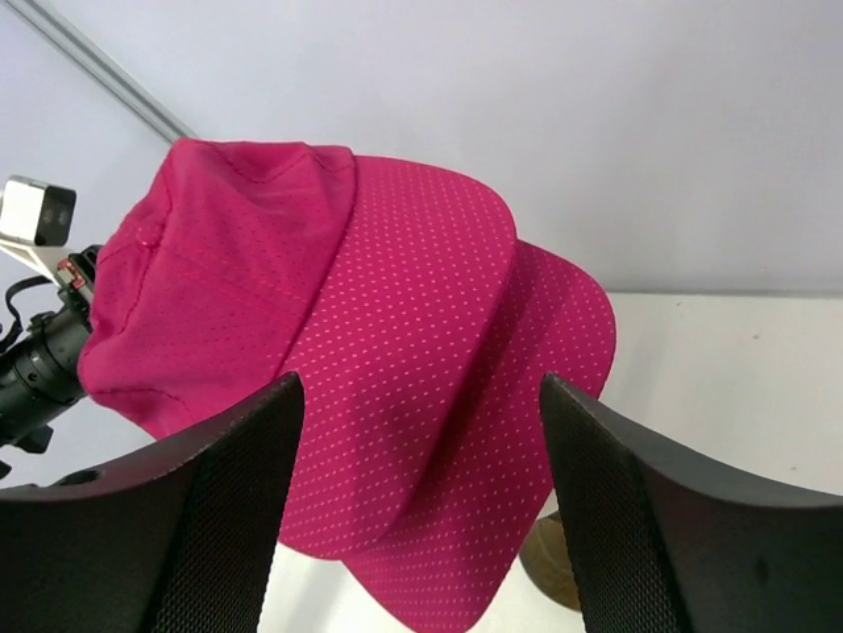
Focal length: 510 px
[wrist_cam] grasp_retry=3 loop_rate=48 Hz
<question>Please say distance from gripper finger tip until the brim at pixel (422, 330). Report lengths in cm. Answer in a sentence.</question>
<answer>Measured from the fingertips, the brim at pixel (422, 330) is 4.1 cm away.</answer>
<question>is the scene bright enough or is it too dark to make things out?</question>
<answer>bright enough, evenly lit</answer>
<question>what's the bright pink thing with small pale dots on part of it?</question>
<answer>a fabric item, looks like a hat</answer>
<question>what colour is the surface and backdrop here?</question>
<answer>plain white or pale grey</answer>
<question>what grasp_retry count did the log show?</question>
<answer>The log shows a grasp_retry count of 3.</answer>
